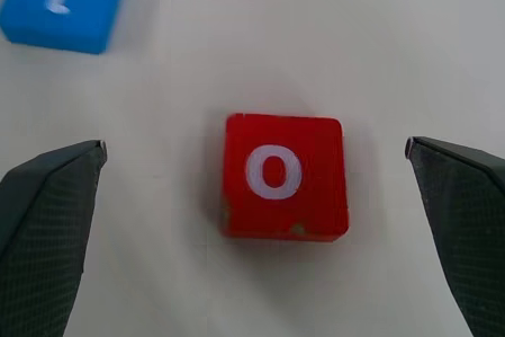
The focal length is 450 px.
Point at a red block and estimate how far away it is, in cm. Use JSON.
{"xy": [283, 169], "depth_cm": 11.4}
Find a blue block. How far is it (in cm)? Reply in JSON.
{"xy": [61, 0], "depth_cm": 13.7}
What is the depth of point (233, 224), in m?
0.110
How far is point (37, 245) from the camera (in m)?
0.068
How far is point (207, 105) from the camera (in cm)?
13.7
